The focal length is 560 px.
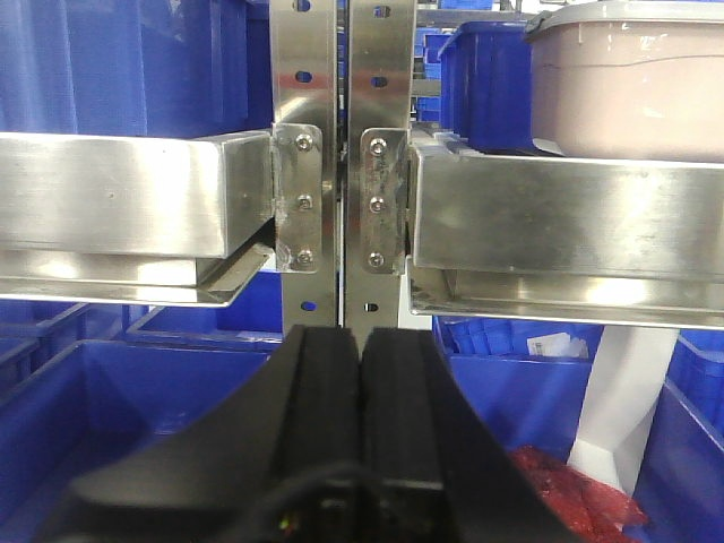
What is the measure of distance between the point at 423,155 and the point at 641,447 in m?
0.834

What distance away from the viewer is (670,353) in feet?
2.719

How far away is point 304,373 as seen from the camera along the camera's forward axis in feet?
0.311

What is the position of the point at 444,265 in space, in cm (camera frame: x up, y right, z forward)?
(-1.2, 5.7, 33.4)

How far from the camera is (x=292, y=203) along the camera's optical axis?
45.0 cm

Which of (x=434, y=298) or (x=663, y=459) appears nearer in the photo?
(x=434, y=298)

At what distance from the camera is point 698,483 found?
800mm

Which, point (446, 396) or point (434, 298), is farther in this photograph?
point (434, 298)

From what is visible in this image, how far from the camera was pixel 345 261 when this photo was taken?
0.458 metres

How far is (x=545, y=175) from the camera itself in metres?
0.312

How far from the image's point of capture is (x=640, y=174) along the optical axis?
0.309 m

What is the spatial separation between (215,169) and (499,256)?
6.72 inches

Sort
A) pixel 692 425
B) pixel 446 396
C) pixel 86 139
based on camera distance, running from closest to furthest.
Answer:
pixel 446 396 < pixel 86 139 < pixel 692 425

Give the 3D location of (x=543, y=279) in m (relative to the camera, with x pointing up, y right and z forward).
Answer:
(-0.021, 0.119, 0.344)

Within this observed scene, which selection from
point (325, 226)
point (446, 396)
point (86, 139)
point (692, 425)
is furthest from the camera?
point (692, 425)

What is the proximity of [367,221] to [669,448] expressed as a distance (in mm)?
722

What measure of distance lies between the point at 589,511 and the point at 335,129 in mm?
750

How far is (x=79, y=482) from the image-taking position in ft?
0.198

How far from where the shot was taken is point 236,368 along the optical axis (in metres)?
0.853

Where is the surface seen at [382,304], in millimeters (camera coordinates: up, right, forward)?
(-50, 29, 470)

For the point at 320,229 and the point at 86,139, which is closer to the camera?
the point at 86,139

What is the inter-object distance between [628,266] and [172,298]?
0.887ft

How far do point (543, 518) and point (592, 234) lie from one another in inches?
11.25
